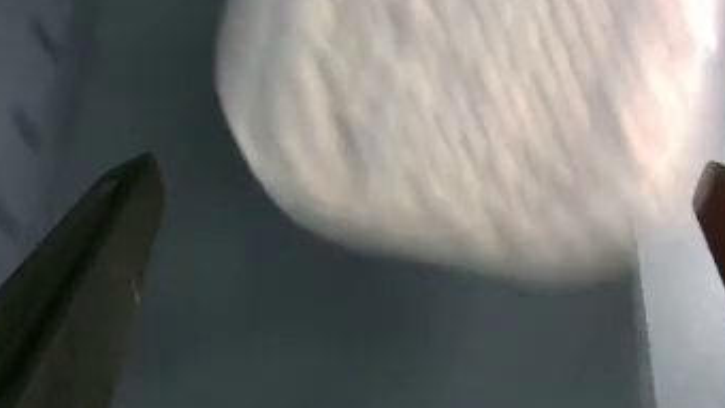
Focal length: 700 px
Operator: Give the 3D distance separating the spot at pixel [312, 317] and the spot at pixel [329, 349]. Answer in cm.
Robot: Best guess: 1 centimeter.
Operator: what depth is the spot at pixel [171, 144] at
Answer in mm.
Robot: Maybe 193 millimeters.
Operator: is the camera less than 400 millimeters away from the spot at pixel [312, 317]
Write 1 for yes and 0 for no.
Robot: 1
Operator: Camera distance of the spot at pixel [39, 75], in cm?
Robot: It's about 19 centimeters away.
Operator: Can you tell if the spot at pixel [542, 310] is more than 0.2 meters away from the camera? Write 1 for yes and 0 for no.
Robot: 0
